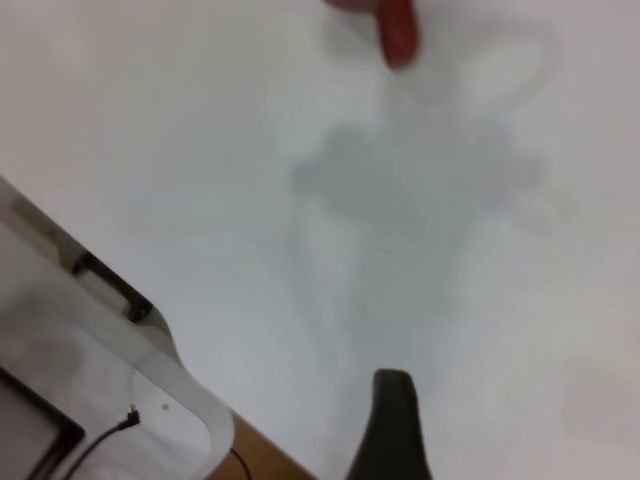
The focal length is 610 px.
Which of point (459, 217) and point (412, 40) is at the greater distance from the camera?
point (459, 217)
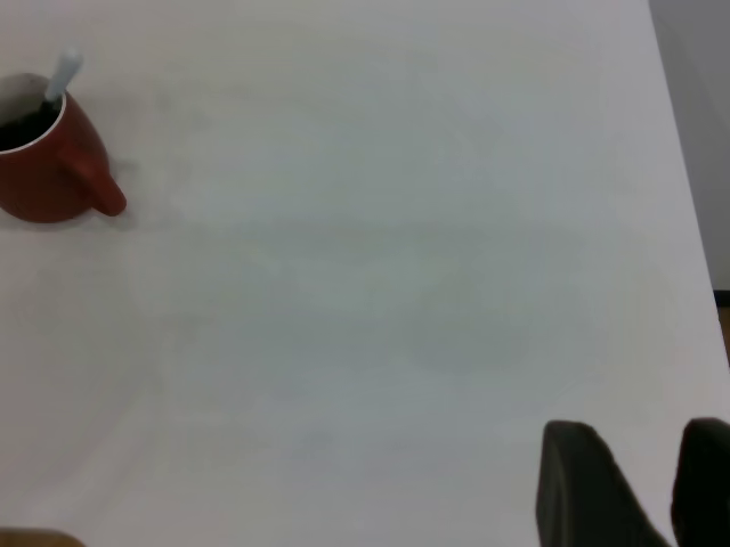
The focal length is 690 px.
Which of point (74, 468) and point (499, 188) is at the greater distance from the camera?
point (499, 188)
